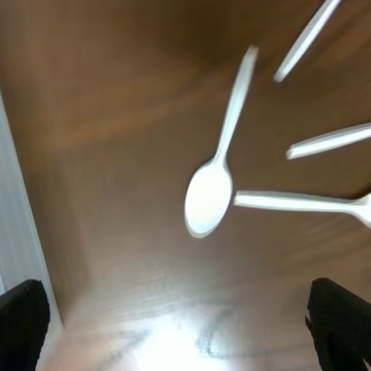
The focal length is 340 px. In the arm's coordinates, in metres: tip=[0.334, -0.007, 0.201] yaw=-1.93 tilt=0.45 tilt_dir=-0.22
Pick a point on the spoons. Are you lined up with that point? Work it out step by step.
Spoons: pixel (217, 166)
Where the gripper would land: (188, 227)
Error right in the picture ≈ 0.025 m
Error up in the picture ≈ 0.054 m
Picture right, in the arm's axes = (cos(yaw), sin(yaw)) = (cos(-1.93), sin(-1.93)) = (-0.352, -0.936)
Picture up, in the arm's axes = (-sin(yaw), cos(yaw)) = (0.936, -0.352)
Move = error right × picture right + error up × picture up = 0.025 × (-0.352, -0.936) + 0.054 × (0.936, -0.352) = (0.042, -0.042) m
New position = tip + move = (0.334, -0.007) + (0.042, -0.042) = (0.376, -0.049) m
Distance to move = √(0.042² + (-0.042)²) = 0.059 m
Lined up (within 0.02 m)? 0.059 ≥ 0.02, so no
